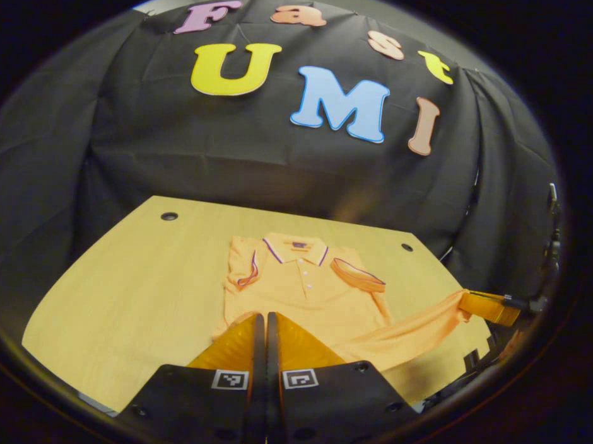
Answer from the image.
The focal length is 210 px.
1. Estimate the distance from the camera to the wooden table @ (126, 290).
27.3 centimetres
2. In this picture, how far from the camera is the point at (202, 94)?
55.1 centimetres
3. how much farther is the point at (168, 91) compared to the orange polo shirt @ (303, 287)
8.2 centimetres
4. Which sits in front relative to the camera, the point at (169, 278) or the point at (267, 347)?
the point at (267, 347)
5. So which is further, the point at (135, 122) or the point at (141, 353)?
the point at (135, 122)
6. How far does the camera sit from the point at (146, 283)?
31.1 centimetres
7. how far apart the orange polo shirt @ (303, 287) and the point at (168, 91)
91.0 centimetres
